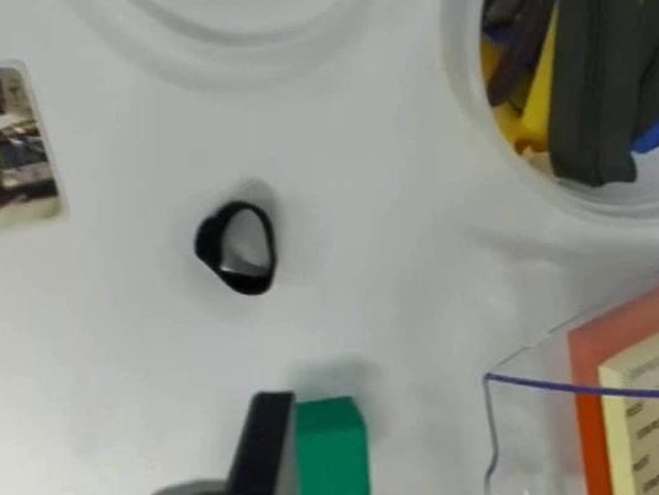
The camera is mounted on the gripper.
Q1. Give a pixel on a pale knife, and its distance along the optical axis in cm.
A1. Not in view.

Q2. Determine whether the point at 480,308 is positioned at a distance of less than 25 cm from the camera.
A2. No.

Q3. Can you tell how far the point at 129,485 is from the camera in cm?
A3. 34.5 cm.

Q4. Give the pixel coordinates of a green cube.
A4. 333,452

